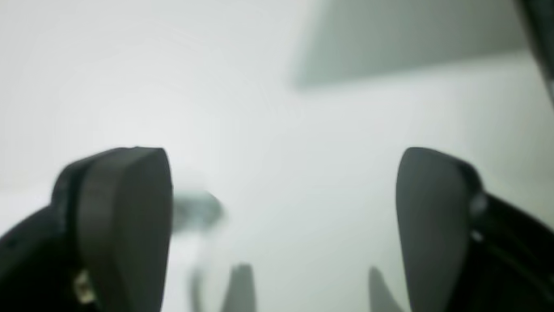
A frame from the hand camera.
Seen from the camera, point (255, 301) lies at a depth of 23 cm.
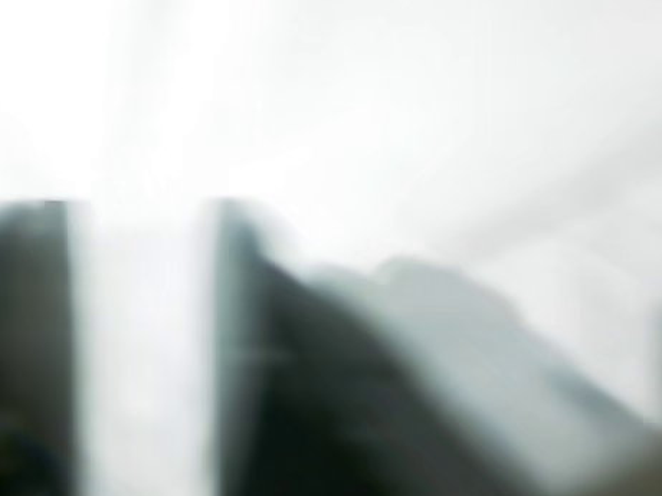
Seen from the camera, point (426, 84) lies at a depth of 21 cm.
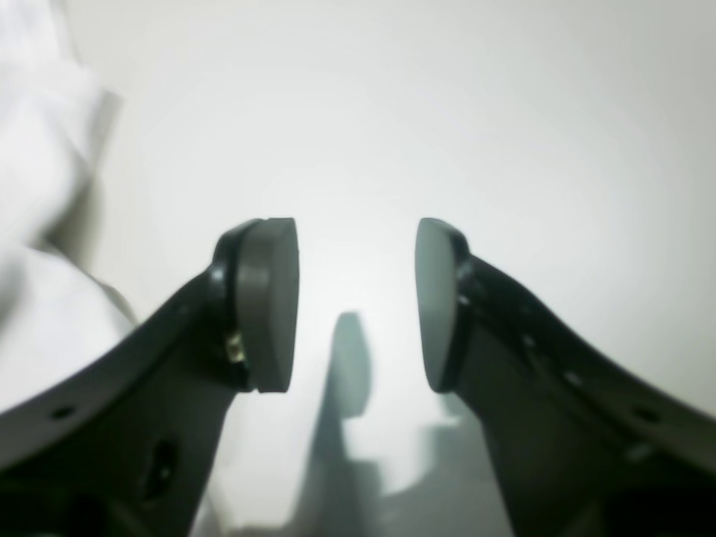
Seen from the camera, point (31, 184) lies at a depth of 21 cm.
